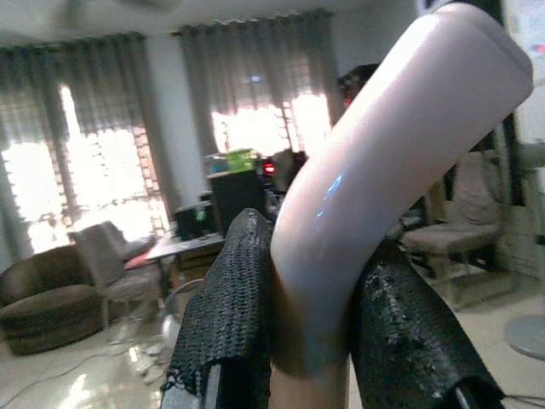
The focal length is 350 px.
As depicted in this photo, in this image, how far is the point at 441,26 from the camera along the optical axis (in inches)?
2.55

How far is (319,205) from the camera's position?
0.068 metres

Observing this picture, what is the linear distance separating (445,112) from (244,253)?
1.90 inches

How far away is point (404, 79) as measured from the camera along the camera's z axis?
66mm

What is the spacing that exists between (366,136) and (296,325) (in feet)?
0.137

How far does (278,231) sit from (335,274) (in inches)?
0.59

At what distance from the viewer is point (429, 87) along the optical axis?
0.211 ft

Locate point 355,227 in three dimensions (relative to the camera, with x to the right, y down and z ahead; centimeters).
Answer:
(1.6, 0.5, 6.7)

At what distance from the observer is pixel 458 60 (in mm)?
63

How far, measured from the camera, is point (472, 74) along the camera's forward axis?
0.209ft

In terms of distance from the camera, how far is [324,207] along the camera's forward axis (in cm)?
6.7

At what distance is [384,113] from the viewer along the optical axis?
0.066 metres

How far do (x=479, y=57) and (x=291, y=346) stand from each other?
69mm

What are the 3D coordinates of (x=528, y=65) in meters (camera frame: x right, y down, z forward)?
(0.051, -0.027, 0.067)

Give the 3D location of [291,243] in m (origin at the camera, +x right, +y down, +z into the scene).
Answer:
(0.004, 0.009, 0.070)

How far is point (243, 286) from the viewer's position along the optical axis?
6.3cm
